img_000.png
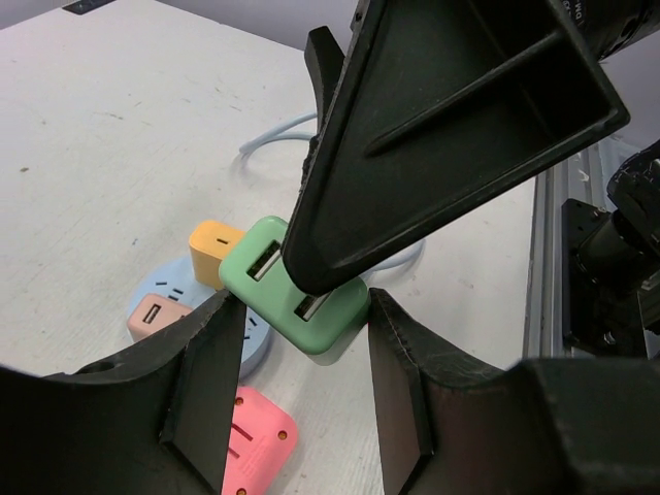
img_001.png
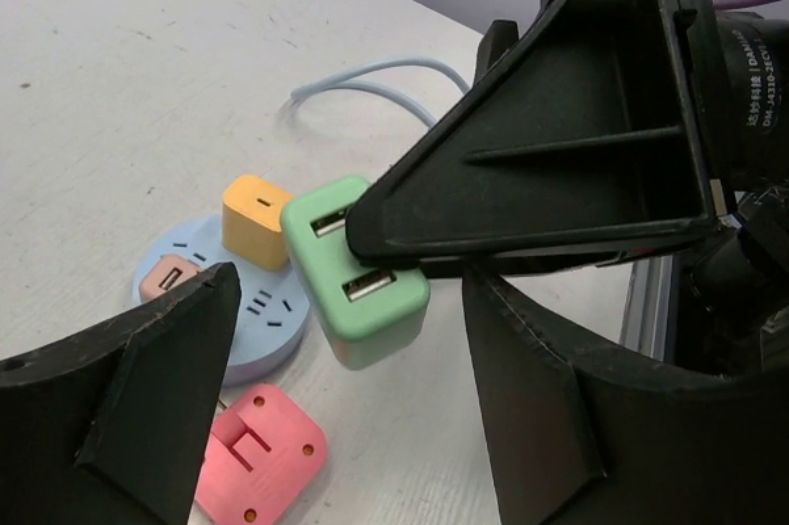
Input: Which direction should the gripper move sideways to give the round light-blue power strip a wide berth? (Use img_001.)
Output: Right.
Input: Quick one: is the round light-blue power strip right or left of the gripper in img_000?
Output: Left.
